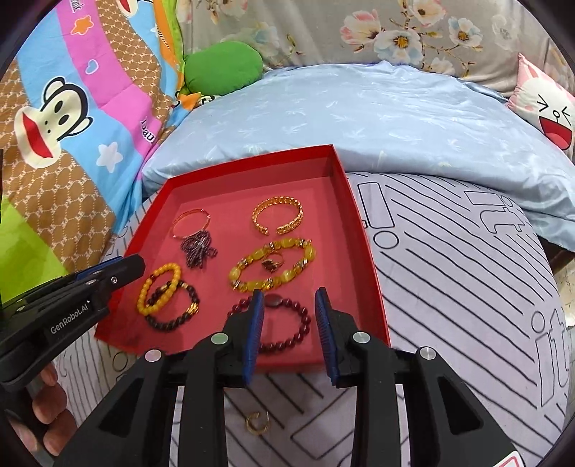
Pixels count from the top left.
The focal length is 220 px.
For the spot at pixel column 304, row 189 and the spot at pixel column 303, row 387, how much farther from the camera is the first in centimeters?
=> 14.1 centimetres
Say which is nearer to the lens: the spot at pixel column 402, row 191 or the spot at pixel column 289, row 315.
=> The spot at pixel column 289, row 315
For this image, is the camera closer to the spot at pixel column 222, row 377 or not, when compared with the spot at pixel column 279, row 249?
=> Yes
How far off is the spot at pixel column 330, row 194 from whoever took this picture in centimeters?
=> 26.4 centimetres
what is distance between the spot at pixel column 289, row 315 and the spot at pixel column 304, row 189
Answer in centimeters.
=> 16.3 centimetres
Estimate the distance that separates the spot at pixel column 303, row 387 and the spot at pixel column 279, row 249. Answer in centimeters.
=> 13.2 centimetres
